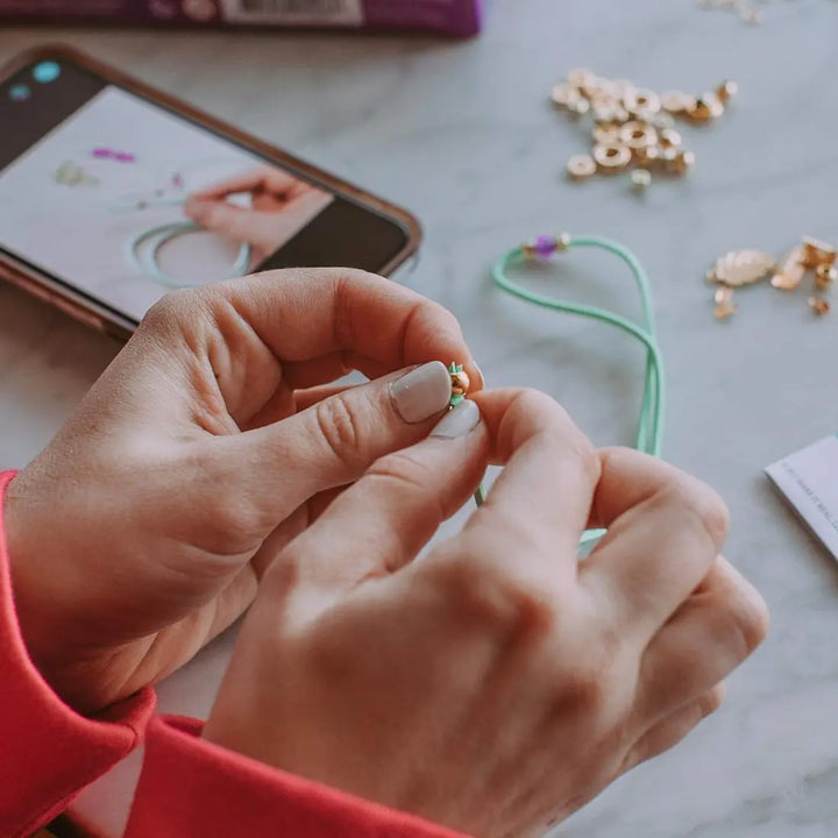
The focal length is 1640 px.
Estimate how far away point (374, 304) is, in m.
0.417
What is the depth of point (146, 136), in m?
0.538
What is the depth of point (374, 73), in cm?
56.8
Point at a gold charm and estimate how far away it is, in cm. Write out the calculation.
Pixel: (741, 268)
Endpoints: (708, 275), (775, 261)
Size in the image = √((775 - 708)² + (275 - 261)²) = 68 px
Physical size ≈ 2.1 cm
Distance = focal length · physical size / size in the image = 1640 · 2.1 / 68 = 50.6 cm
